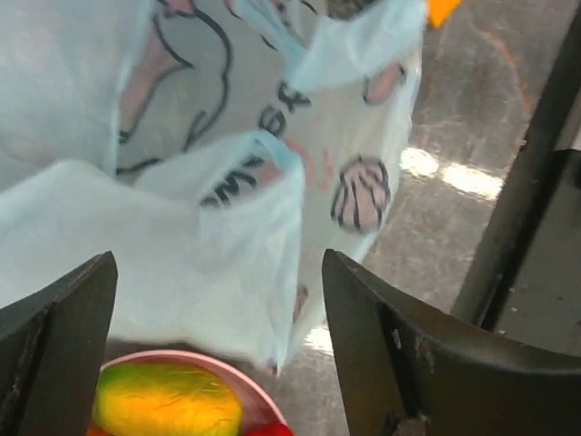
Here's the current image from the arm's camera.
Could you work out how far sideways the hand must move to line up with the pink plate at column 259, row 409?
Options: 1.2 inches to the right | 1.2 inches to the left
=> 1.2 inches to the right
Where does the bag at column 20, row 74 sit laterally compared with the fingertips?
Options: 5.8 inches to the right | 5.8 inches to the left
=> 5.8 inches to the left
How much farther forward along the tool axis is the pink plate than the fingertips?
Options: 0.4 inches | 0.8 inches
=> 0.8 inches
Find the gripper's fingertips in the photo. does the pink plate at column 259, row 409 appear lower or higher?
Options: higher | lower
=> lower
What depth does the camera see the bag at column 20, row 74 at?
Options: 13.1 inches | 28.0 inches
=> 13.1 inches
